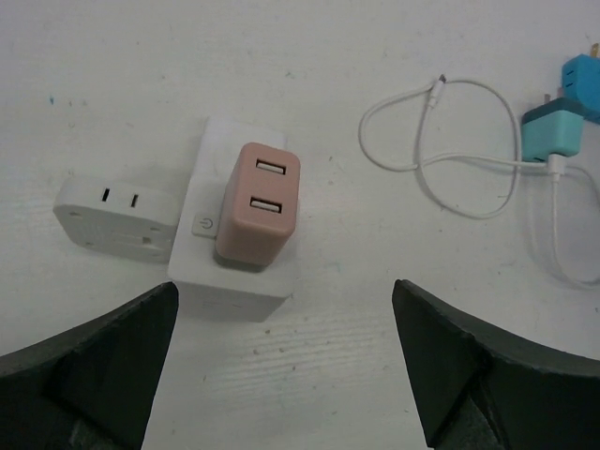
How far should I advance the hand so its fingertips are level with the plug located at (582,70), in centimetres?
Projected onto the approach axis, the distance from the fingertips to the plug located at (582,70) comes to 25.0cm.
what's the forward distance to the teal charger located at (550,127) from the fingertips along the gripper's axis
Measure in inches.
The remaining forward travel before the fingers are even with the teal charger located at (550,127) is 7.0in.
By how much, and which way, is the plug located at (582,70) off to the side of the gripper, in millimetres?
With respect to the gripper tips, the lateral displacement of the plug located at (582,70) is 266mm right.
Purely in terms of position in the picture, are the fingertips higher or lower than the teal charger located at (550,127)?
In the picture, the fingertips appear lower than the teal charger located at (550,127).
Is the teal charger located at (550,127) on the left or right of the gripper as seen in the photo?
Relative to the end effector, the teal charger located at (550,127) falls on the right.
